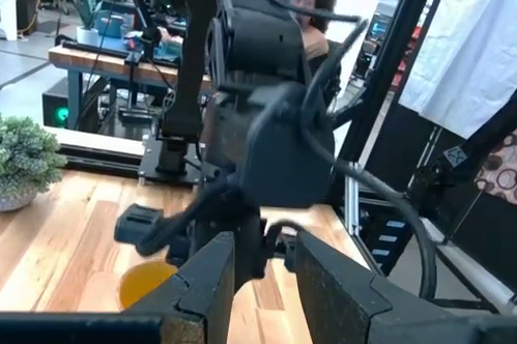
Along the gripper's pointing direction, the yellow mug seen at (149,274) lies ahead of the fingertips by 216 mm.
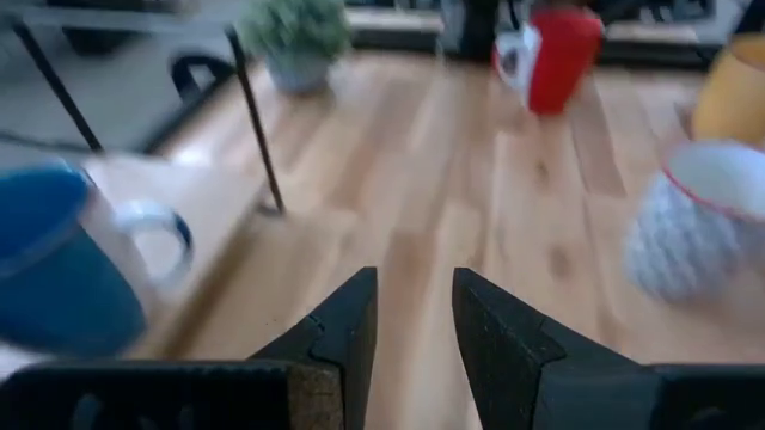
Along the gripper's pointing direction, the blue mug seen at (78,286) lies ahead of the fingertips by 71 mm.
